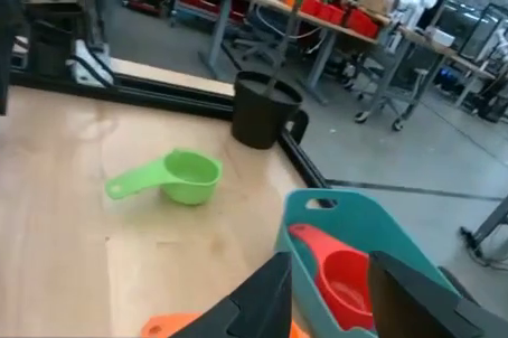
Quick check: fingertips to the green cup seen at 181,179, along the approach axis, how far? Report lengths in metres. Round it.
0.33
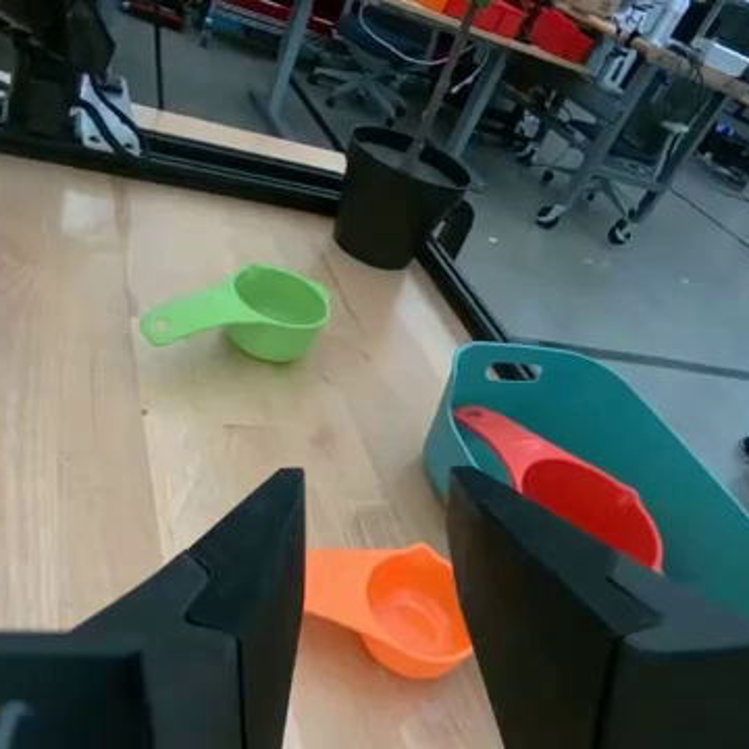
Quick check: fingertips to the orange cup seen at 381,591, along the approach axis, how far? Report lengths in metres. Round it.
0.17
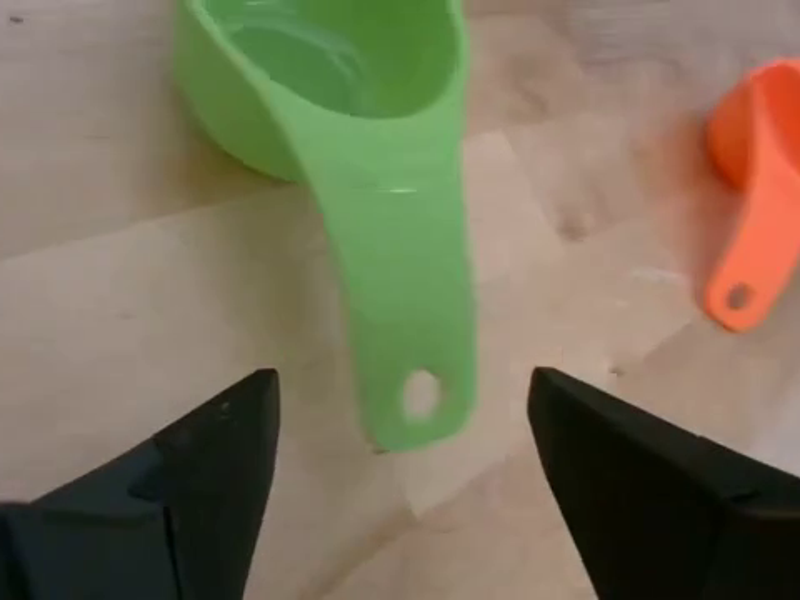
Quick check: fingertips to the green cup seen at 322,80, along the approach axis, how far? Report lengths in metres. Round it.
0.07
